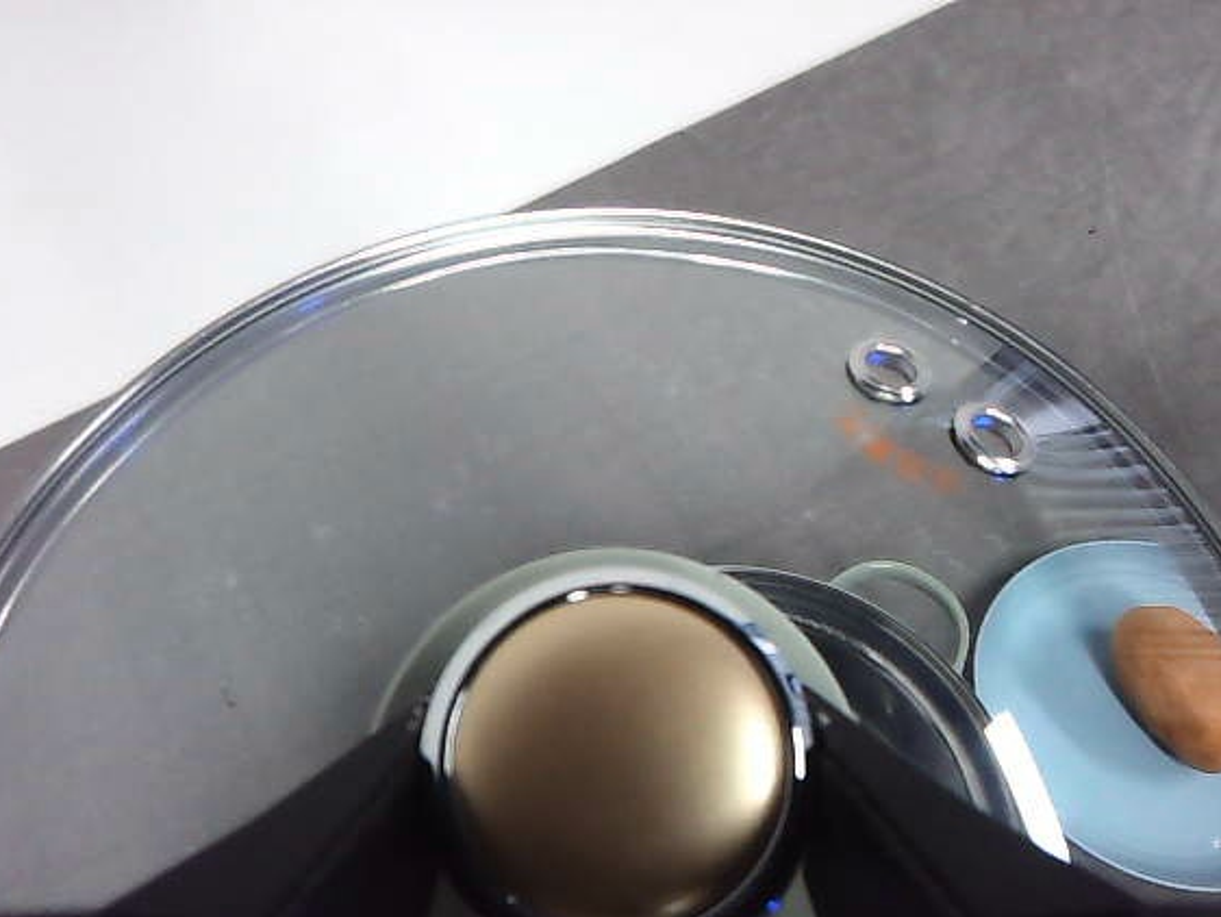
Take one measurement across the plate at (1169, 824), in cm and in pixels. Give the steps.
Real span ≈ 19.0 cm
Opposite edges: (1047, 554), (1198, 889)
Span in pixels = √((1198 - 1047)² + (889 - 554)²) = 367 px
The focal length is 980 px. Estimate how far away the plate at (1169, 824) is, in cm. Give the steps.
Depth = focal length · real span / span in pixels = 980 · 19.0 / 367 = 50.7 cm
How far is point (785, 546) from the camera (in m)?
0.594
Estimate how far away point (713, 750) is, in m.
0.103
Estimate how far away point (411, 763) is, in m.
0.108
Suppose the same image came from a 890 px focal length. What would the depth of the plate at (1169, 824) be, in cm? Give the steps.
Depth = focal length · real span / span in pixels = 890 · 19.0 / 367 = 46.1 cm
